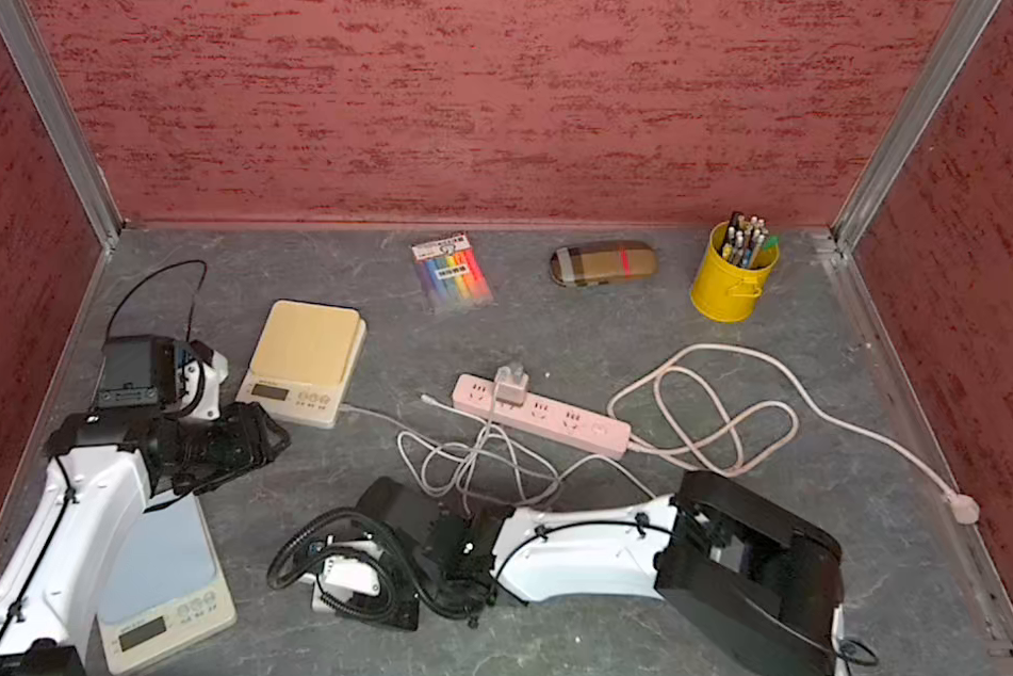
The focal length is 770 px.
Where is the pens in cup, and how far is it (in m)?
(745, 240), 0.992 m
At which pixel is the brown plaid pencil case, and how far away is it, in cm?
(606, 259), 117.7 cm
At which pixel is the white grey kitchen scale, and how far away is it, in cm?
(188, 600), 84.6 cm
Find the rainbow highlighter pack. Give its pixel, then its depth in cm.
(453, 272), 115.1 cm
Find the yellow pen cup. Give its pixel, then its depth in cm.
(724, 291), 107.1 cm
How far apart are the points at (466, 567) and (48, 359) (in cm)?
74.6
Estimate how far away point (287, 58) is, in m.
1.03
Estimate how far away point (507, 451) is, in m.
0.94
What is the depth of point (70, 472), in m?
0.55
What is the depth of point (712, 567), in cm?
49.5
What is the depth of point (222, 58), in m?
1.03
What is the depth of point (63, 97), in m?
1.07
